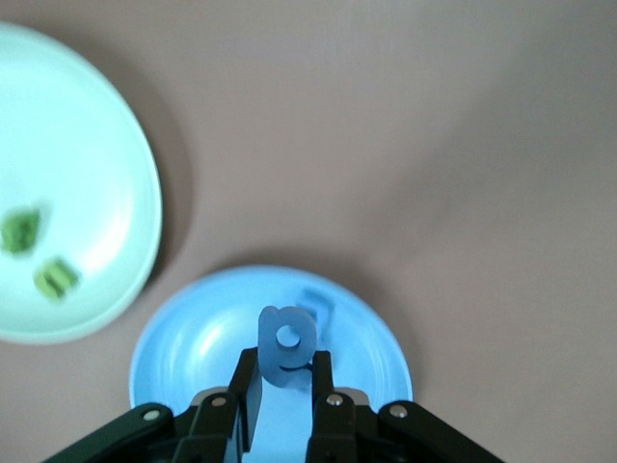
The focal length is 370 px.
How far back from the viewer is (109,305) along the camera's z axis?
26.8cm

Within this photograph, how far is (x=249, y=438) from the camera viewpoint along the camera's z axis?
0.127 m

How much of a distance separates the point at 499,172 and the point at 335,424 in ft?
0.691

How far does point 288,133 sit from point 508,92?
144 mm

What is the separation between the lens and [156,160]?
0.256m

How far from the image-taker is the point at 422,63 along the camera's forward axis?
23.6 centimetres

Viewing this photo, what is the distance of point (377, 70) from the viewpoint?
0.782ft

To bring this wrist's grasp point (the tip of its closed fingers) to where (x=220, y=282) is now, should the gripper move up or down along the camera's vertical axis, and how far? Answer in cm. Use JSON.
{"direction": "up", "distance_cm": 2.5}

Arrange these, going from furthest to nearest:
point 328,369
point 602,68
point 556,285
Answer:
point 556,285 → point 602,68 → point 328,369

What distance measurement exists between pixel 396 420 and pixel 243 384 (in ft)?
0.177

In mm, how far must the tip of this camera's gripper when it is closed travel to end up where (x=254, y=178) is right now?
137

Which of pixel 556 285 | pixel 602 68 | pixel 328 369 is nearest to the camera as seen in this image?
pixel 328 369

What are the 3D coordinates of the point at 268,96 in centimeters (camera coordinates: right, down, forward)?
(-2.8, -8.9, 24.4)

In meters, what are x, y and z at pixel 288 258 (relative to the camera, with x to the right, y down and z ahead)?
(-0.016, 0.018, 0.267)

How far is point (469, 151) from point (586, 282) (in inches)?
5.04

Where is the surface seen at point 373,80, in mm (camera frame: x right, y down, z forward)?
(41, -98, 240)

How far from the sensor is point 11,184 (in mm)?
264

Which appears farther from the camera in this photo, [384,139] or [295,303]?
[295,303]

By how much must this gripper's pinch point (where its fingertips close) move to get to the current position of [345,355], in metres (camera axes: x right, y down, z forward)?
(0.037, 0.032, 0.116)

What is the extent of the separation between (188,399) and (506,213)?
27.3 centimetres

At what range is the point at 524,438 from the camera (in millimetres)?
289

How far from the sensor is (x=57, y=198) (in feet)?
0.876

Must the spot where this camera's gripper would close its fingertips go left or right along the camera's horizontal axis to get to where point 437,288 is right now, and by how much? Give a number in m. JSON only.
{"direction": "right", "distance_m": 0.101}

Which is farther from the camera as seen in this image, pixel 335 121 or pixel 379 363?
pixel 379 363

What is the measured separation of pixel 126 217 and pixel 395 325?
0.209m

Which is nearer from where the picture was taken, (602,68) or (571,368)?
(602,68)

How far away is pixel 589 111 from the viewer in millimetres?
238
